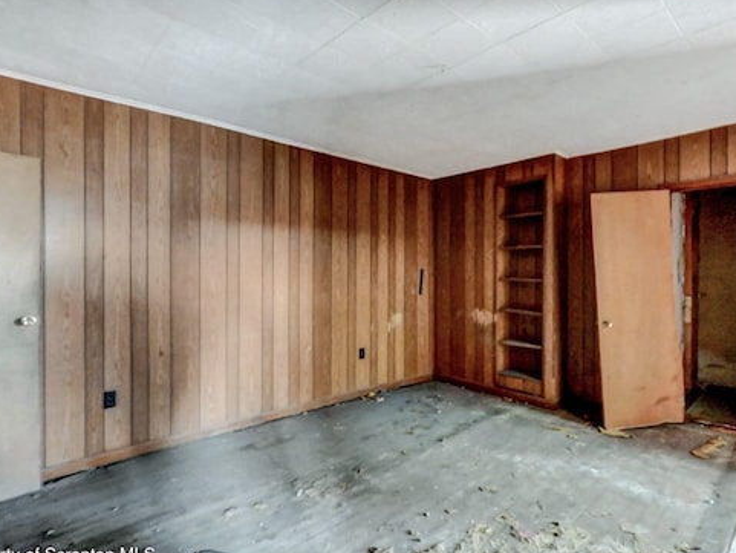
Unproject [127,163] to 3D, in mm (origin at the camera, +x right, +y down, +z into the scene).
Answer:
(-1649, -786, 2881)

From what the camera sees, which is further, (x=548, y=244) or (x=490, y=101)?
(x=548, y=244)

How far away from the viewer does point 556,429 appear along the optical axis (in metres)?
3.39

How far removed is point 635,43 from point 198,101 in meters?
2.63

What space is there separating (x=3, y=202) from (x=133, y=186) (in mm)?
698

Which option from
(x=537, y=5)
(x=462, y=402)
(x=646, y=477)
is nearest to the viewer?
(x=537, y=5)

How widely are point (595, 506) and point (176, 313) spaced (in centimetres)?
295

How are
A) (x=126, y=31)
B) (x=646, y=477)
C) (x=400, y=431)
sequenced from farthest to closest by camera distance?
1. (x=400, y=431)
2. (x=646, y=477)
3. (x=126, y=31)

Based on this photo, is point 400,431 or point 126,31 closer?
point 126,31

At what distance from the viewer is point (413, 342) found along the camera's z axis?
192 inches

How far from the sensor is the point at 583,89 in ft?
8.14

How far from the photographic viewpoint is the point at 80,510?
2.33 m

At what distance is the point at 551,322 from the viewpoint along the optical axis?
3958 mm

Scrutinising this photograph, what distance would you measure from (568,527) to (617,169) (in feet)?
10.00

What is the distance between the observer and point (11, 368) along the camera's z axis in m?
2.45

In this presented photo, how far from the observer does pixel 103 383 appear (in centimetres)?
283

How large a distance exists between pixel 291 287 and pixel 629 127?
310cm

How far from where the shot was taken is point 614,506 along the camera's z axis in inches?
90.5

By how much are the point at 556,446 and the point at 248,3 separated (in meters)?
3.33

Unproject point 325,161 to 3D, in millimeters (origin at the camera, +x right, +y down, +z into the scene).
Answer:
(-406, -1111, 3961)

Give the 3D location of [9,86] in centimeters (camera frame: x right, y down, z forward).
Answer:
(-211, -112, 247)

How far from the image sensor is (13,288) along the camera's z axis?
2455 millimetres

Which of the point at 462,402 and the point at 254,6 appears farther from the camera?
the point at 462,402
